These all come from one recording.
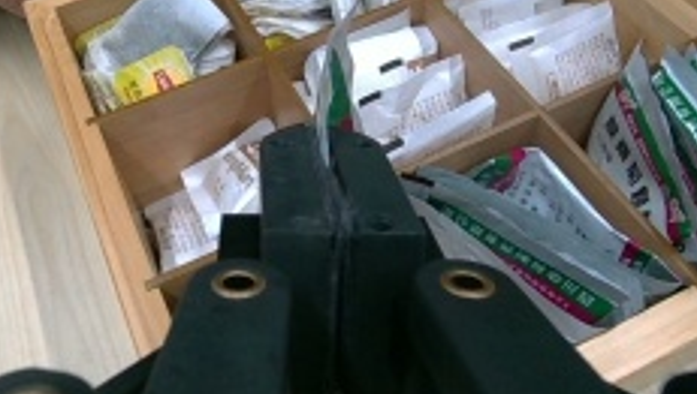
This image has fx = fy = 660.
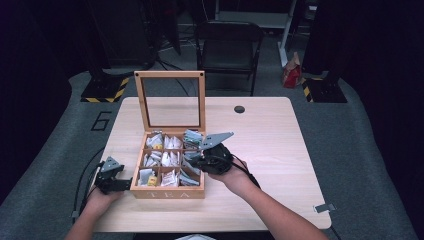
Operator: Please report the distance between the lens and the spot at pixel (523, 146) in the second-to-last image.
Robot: 23.0 cm
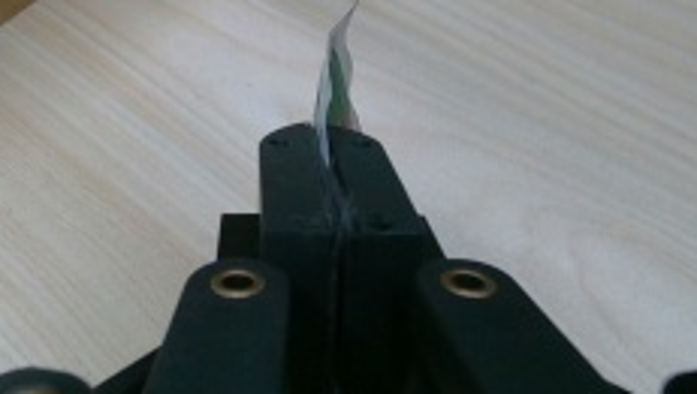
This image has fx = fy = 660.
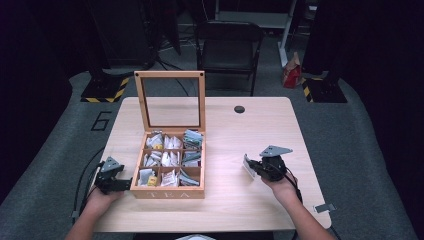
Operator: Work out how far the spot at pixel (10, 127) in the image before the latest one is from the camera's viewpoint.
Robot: 19.3 cm
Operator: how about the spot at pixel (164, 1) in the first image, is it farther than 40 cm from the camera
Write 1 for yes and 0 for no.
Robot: 0
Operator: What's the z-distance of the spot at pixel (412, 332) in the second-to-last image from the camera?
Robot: 7.8 cm
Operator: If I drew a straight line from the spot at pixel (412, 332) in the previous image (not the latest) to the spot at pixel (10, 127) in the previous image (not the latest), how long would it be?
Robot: 16.5 cm
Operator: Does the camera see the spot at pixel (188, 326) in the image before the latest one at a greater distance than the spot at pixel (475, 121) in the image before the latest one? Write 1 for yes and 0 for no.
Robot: 0
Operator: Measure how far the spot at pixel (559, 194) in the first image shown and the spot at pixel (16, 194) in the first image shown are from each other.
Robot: 23.4 cm
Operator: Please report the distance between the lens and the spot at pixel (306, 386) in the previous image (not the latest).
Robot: 8.6 cm
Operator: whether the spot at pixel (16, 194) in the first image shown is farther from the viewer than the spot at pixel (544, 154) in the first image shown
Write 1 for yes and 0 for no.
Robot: 1
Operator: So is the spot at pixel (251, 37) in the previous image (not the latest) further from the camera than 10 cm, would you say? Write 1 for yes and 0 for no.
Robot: 1
